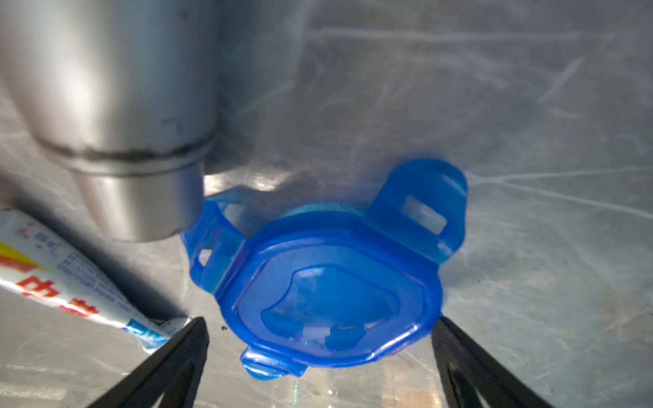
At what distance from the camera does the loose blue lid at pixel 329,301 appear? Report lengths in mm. The loose blue lid at pixel 329,301 sits about 93mm away.
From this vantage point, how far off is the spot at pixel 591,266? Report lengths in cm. Depth: 9.6cm.
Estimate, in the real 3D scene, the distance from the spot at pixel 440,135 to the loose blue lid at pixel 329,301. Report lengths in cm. 6.9cm or so.
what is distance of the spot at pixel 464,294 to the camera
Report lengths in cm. Its depth is about 10.7cm.
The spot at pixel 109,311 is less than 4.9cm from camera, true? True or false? False.
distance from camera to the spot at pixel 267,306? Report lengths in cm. Depth: 9.4cm.
